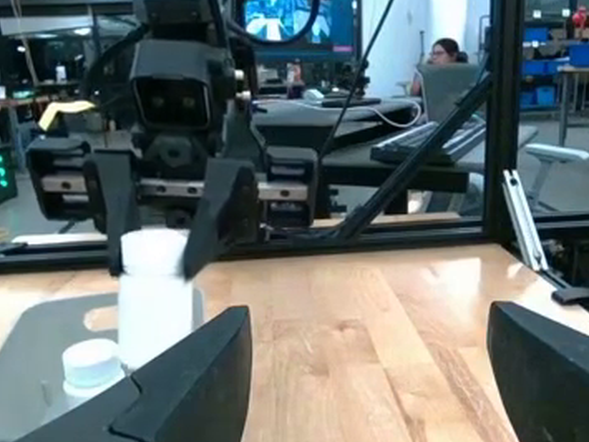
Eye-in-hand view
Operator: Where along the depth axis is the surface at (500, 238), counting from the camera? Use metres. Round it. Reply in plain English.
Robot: In this image, the depth of the surface at (500, 238) is roughly 0.73 m.
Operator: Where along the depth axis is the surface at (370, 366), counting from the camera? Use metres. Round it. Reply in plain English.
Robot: In this image, the depth of the surface at (370, 366) is roughly 0.46 m.
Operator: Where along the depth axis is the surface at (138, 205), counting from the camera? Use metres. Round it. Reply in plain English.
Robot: In this image, the depth of the surface at (138, 205) is roughly 0.35 m.
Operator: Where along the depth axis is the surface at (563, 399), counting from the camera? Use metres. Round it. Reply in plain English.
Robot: In this image, the depth of the surface at (563, 399) is roughly 0.08 m.
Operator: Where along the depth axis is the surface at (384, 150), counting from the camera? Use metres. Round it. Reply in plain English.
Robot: In this image, the depth of the surface at (384, 150) is roughly 0.99 m.
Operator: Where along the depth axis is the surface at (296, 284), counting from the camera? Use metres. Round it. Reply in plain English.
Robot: In this image, the depth of the surface at (296, 284) is roughly 0.64 m.
